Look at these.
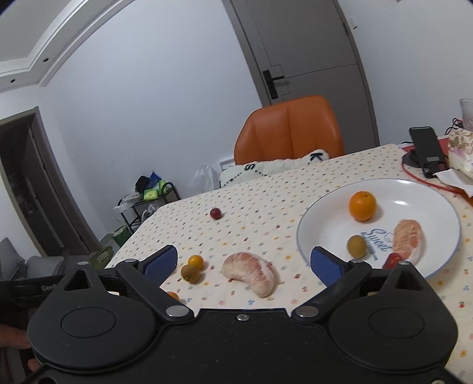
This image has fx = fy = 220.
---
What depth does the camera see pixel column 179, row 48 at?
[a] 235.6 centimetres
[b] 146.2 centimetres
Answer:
[b]
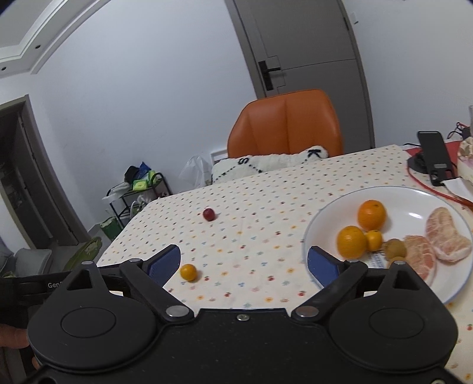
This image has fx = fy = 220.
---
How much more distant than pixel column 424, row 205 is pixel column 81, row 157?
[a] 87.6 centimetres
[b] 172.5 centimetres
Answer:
[b]
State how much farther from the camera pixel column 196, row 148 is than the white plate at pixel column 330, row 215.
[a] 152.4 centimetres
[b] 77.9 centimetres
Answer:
[a]
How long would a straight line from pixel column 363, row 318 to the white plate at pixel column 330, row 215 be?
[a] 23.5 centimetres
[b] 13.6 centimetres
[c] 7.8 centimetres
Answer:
[a]
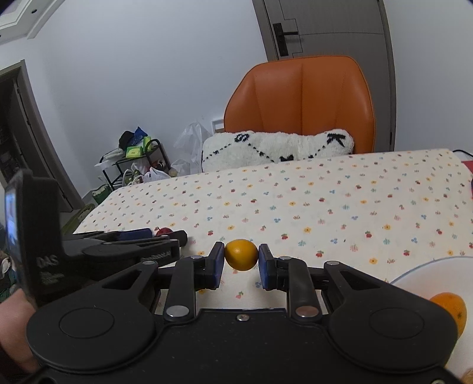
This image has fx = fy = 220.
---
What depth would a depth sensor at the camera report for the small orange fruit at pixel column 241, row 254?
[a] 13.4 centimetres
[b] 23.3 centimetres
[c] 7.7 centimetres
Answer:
[a]
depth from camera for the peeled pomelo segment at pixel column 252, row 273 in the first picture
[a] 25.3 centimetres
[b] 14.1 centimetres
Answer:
[a]
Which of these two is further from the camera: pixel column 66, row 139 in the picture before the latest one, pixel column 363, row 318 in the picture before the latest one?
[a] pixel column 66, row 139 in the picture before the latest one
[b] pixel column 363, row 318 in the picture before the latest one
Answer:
[a]
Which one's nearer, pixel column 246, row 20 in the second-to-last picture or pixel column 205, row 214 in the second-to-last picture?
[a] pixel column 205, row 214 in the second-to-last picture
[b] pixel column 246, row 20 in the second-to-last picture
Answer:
[a]
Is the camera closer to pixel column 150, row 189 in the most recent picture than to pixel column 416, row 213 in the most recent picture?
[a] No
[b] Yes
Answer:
[a]
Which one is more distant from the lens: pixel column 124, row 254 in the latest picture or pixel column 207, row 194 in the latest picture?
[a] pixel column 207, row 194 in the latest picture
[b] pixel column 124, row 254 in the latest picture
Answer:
[a]
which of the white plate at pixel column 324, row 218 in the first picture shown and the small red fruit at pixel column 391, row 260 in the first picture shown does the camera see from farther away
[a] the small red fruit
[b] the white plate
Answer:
[b]
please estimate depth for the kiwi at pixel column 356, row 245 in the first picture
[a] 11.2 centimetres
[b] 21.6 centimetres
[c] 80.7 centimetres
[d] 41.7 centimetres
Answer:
[b]
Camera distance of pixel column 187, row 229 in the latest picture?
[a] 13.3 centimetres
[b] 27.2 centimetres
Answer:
[b]
